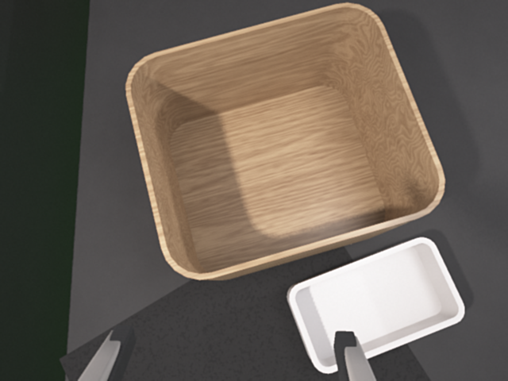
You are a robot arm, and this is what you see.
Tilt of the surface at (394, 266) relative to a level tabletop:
0 deg
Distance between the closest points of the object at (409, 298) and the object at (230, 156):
2.3 centimetres
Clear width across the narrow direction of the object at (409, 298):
10.1 centimetres
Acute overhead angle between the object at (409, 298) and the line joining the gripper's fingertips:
22 deg
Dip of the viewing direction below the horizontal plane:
77 deg
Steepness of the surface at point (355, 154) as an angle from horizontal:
0 deg
